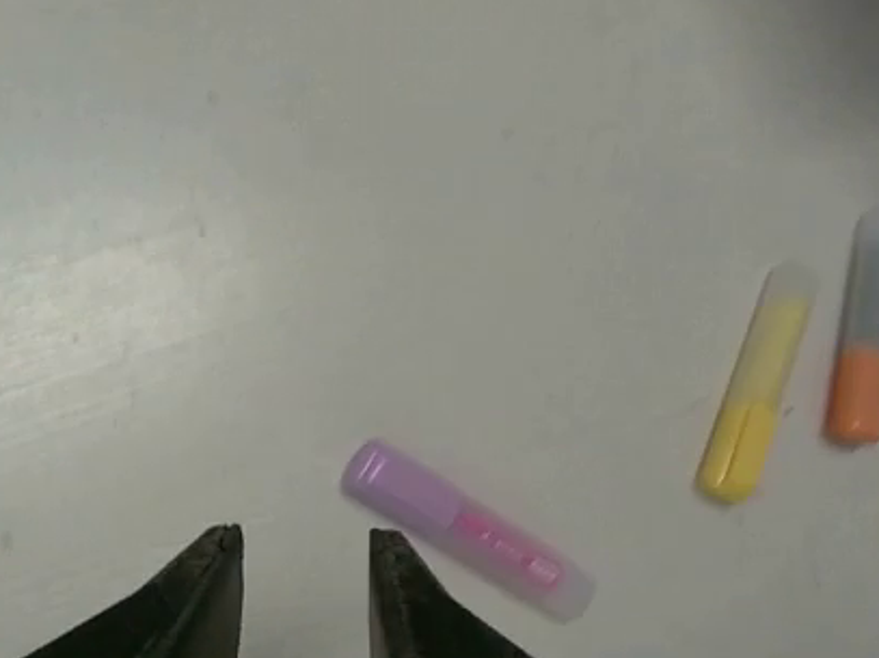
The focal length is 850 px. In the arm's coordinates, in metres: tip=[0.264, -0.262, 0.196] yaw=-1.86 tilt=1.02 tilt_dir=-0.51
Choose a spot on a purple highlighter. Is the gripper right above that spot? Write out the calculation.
Purple highlighter: at (463, 533)
Where the gripper would land: (169, 539)
Offset right in the image: about 0.113 m
Offset up in the image: about 0.002 m
Image right, in the arm's axes = (cos(yaw), sin(yaw)) = (cos(-1.86), sin(-1.86)) = (-0.285, -0.958)
Image up, in the arm's axes = (-sin(yaw), cos(yaw)) = (0.958, -0.285)
Move = offset right * image right + offset up * image up = 0.113 * (-0.285, -0.958) + 0.002 * (0.958, -0.285) = (-0.030, -0.109) m
Goal = tip + move = (0.264, -0.262) + (-0.030, -0.109) = (0.234, -0.371) m
Length of the move = sqrt((-0.030)^2 + (-0.109)^2) = 0.113 m
Lined up (within 0.02 m)? 0.113 >= 0.02, so no
